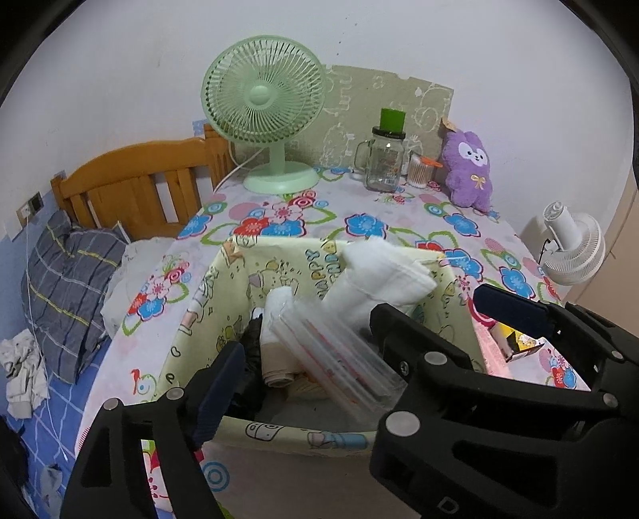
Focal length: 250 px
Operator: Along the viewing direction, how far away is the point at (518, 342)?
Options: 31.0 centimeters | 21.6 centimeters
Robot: 21.6 centimeters
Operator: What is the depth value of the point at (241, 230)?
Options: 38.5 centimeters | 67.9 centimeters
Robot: 38.5 centimeters
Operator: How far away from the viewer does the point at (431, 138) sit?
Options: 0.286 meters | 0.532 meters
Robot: 0.532 meters
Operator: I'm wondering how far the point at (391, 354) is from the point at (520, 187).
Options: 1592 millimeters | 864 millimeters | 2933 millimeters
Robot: 864 millimeters
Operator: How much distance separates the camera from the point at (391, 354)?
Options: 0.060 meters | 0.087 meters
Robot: 0.087 meters
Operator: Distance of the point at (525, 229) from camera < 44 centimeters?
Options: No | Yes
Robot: No
